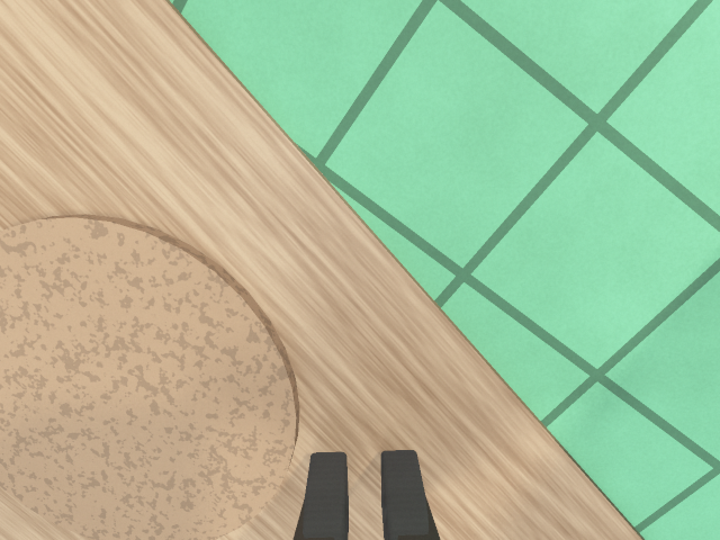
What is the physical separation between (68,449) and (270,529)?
6.0 centimetres

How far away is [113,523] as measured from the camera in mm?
129

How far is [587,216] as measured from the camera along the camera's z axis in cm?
9.6

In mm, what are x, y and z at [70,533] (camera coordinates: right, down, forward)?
(-89, 81, 138)

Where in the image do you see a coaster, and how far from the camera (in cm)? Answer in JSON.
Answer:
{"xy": [136, 384], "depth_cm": 11.3}

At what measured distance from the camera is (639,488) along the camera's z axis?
0.116 meters

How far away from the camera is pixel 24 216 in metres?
0.107

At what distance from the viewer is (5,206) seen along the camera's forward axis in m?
0.106

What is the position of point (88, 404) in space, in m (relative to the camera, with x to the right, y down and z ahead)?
(-0.071, 0.035, 0.117)

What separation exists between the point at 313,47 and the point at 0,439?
13.2 cm

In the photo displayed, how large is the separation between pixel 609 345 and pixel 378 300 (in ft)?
0.180

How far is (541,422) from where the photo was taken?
4.45 inches

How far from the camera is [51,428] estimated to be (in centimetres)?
12.1

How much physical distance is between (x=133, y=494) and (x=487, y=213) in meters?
0.121

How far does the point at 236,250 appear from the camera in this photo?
104 mm
